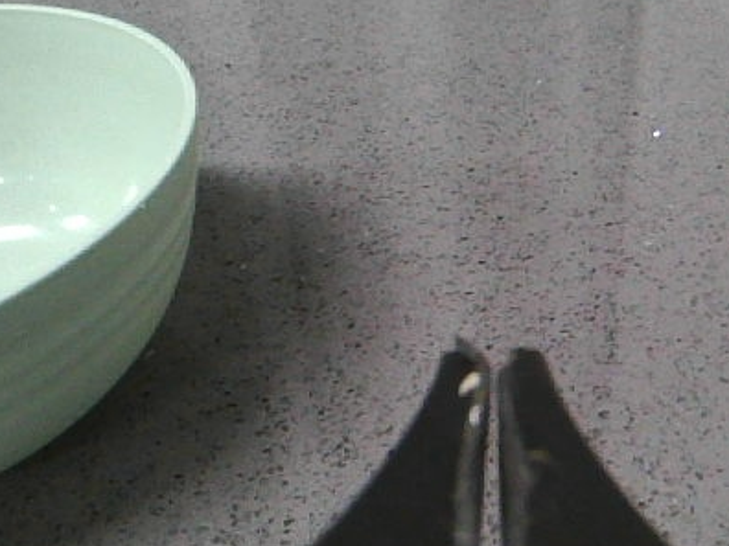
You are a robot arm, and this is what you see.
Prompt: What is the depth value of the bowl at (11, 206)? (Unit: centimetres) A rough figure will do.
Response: 36

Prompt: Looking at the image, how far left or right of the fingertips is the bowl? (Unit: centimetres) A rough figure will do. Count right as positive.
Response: -19

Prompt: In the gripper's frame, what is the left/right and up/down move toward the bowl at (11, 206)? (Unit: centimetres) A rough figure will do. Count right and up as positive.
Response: -19, -7

